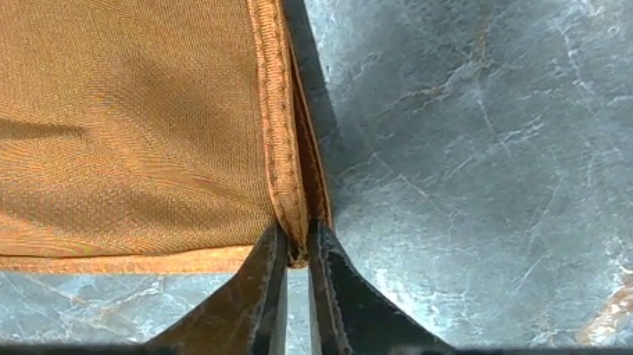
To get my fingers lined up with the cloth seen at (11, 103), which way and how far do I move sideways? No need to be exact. 3 inches to the left
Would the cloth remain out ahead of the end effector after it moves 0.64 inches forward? yes
